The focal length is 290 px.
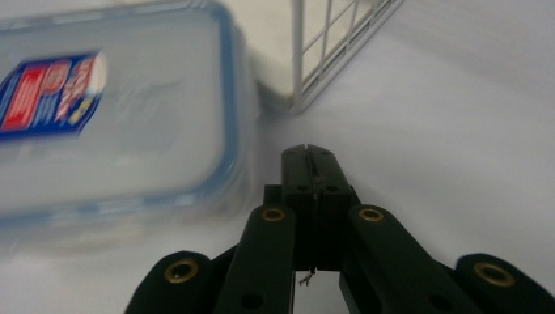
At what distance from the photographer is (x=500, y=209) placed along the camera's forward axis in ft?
0.385

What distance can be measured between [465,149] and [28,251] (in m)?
0.202

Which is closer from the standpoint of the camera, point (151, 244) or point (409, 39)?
point (151, 244)

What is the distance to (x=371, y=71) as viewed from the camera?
155 millimetres

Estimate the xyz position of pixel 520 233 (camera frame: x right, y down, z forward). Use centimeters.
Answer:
(9.7, 3.1, 11.3)

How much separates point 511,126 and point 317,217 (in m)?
0.118

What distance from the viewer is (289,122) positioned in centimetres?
14.4

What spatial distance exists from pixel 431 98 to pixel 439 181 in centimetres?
4.4

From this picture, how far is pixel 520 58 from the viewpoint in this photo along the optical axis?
0.491 feet

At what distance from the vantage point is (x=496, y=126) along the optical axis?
13.4 centimetres

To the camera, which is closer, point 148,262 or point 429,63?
point 148,262

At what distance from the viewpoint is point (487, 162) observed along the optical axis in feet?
0.416

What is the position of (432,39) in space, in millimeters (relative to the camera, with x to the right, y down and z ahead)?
(88, -66, 161)

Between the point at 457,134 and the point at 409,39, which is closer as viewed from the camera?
the point at 457,134

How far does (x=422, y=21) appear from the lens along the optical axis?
0.168 meters

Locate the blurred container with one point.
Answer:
[110,111]

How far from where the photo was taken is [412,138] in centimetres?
13.5

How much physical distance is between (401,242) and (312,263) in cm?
2.8
